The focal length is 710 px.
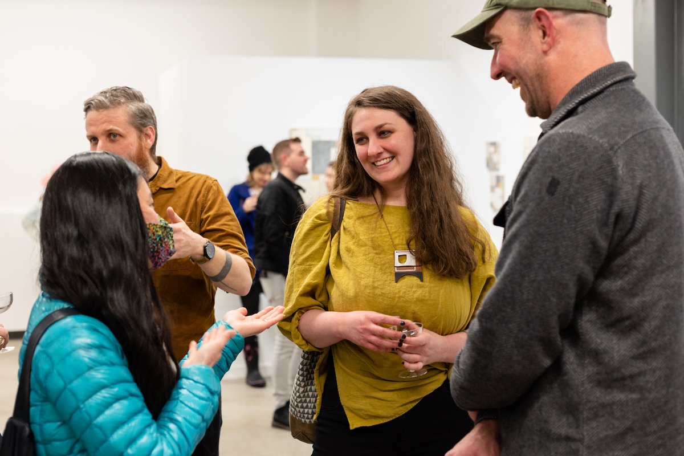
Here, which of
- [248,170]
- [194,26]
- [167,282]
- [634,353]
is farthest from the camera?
[194,26]

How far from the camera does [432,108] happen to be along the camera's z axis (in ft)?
22.3

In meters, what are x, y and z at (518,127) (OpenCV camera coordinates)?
(1.46, -0.83, 5.89)

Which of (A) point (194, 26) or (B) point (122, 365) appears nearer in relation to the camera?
(B) point (122, 365)

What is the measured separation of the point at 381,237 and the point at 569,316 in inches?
36.4

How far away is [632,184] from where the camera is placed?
1173 mm

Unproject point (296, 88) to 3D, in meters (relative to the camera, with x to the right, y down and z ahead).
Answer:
(-0.42, -1.29, 6.58)

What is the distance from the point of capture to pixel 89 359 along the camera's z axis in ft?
4.20

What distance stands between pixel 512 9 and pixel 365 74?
5.50 metres

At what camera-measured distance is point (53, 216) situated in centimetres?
140

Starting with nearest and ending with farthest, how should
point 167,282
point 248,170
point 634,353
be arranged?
1. point 634,353
2. point 167,282
3. point 248,170

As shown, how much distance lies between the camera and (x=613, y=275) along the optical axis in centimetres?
120

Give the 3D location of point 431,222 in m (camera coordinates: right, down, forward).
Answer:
(0.26, -0.02, 2.09)

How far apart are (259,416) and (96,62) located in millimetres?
5776

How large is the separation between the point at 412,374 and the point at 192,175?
104 centimetres

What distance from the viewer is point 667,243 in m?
1.19

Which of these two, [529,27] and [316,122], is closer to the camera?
[529,27]

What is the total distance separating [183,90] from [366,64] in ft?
5.65

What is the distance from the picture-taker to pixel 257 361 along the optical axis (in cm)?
624

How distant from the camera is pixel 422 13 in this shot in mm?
8180

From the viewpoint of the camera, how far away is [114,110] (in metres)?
2.34

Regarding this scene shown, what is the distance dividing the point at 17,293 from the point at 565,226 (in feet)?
27.7

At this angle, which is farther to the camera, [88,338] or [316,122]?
[316,122]
